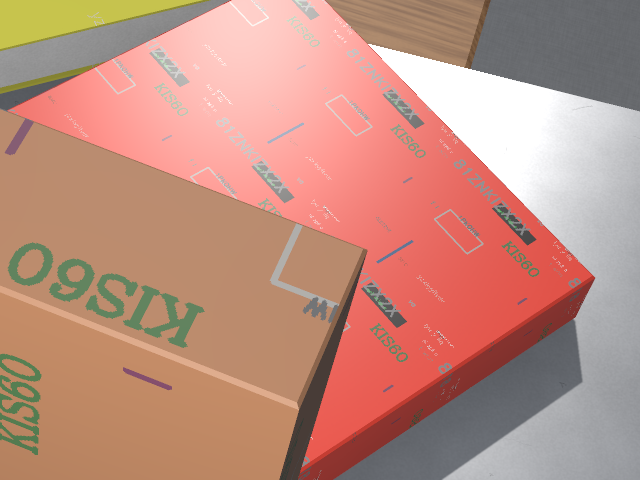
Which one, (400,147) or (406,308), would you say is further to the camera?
(400,147)

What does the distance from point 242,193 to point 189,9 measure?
77 mm

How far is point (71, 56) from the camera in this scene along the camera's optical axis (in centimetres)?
54.7

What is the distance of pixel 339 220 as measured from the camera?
1.664ft

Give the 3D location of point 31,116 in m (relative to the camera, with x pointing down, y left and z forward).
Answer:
(-0.036, 0.083, 0.512)

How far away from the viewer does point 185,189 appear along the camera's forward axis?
327 millimetres

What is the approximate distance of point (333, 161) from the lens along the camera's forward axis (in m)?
0.519

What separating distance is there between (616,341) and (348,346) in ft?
0.298

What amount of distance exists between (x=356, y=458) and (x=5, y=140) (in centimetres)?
18.9

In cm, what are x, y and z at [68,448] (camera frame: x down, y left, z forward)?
(4.1, 4.9, 34.6)

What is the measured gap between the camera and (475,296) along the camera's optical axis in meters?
0.499

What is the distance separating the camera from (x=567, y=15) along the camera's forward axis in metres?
1.597

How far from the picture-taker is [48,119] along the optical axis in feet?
1.681

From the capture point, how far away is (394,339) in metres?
0.487

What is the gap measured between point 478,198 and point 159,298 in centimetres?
22.1

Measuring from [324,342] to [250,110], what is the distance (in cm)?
22.1

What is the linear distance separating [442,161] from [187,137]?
7.6cm

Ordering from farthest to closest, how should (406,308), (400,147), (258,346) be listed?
(400,147)
(406,308)
(258,346)

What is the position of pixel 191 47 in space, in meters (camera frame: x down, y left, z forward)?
(-0.058, 0.039, 0.536)

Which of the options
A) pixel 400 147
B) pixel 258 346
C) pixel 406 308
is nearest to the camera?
pixel 258 346

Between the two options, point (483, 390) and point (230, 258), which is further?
point (483, 390)

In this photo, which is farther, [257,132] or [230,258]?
[257,132]

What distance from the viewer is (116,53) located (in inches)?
21.86
